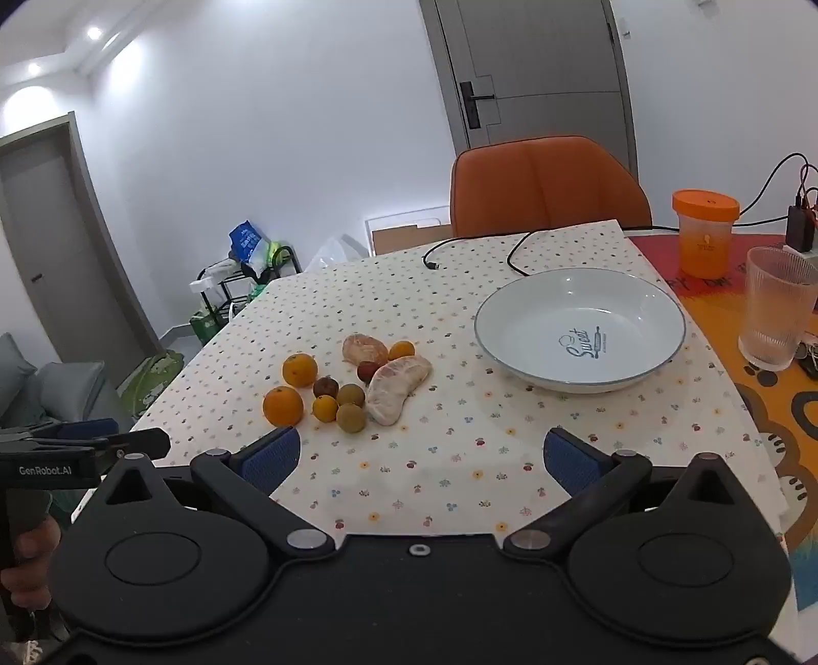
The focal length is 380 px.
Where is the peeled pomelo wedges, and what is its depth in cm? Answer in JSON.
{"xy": [396, 386], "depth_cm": 35.3}
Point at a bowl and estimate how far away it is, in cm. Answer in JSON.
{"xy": [660, 302], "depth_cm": 33.5}
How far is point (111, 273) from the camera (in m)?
2.076
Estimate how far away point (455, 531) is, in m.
0.229
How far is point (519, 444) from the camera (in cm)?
28.1
